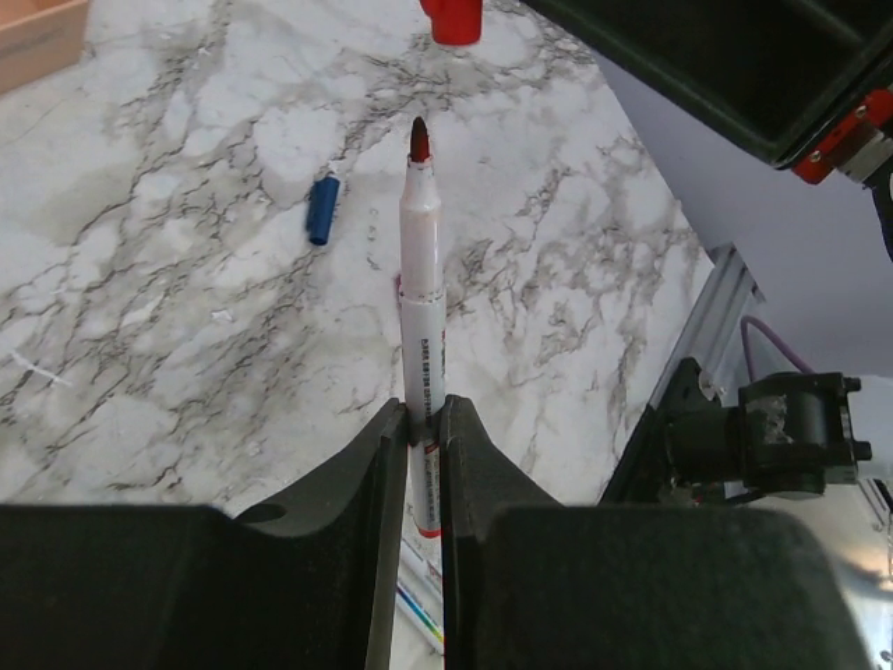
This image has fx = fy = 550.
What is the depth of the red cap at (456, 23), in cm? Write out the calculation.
True size ≈ 1.1 cm
Edges: (431, 23), (482, 23)
Apparent size = 482 - 431 = 51 px
Depth = focal length × true size / apparent size = 550 × 1.1 / 51 = 11.9 cm
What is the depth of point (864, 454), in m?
0.35
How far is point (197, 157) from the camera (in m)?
0.29
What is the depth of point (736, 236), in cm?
65.6
